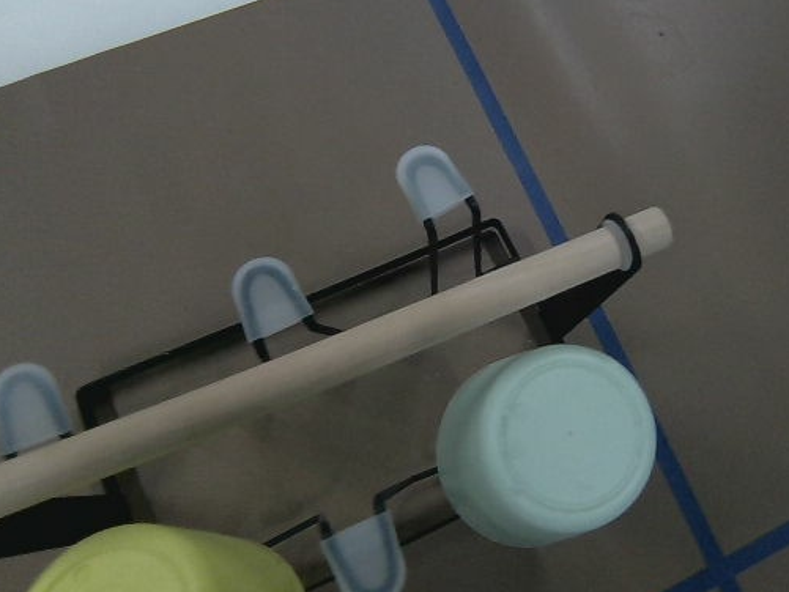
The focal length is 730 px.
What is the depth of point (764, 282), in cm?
42.0
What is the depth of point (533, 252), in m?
0.414
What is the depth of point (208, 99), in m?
0.425
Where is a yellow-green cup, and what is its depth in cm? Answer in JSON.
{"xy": [144, 570], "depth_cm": 20.7}
